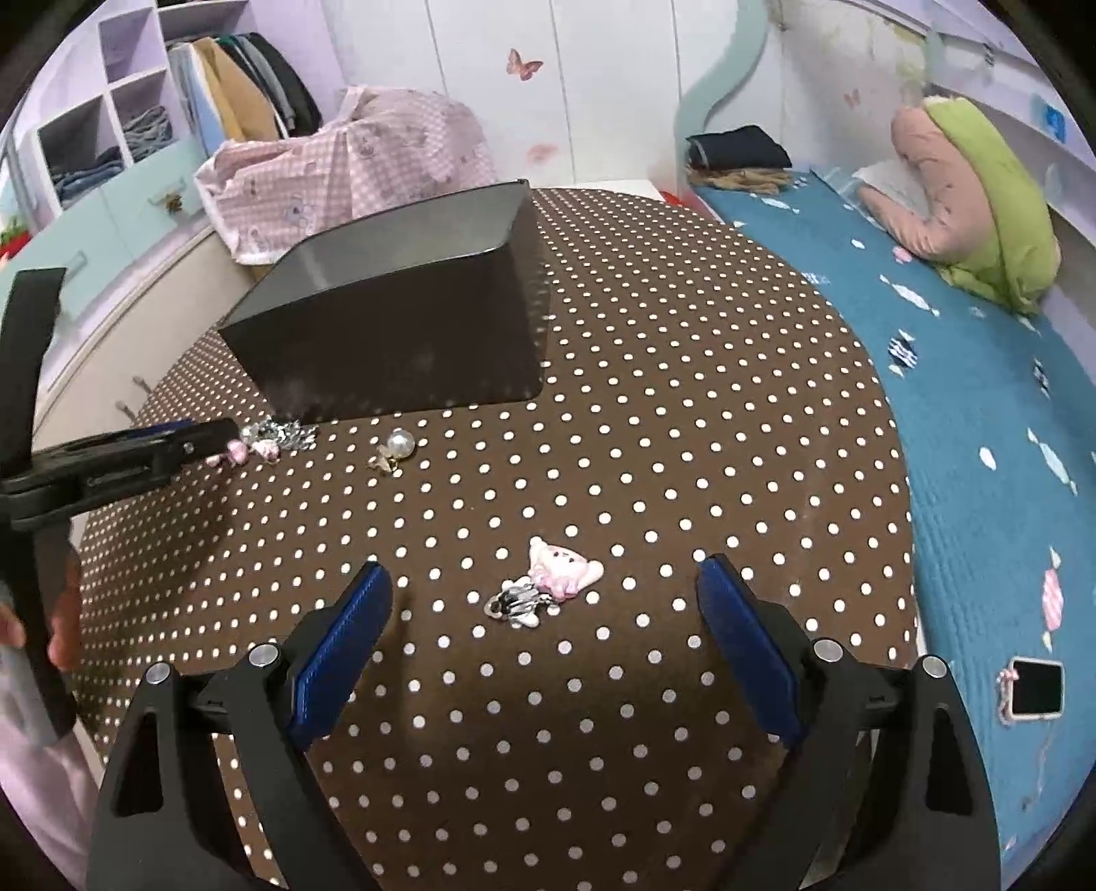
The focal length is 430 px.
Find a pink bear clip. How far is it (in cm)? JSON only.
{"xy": [561, 574], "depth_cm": 12.2}
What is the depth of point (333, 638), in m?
0.08
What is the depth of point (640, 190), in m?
1.20
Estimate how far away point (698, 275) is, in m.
0.22
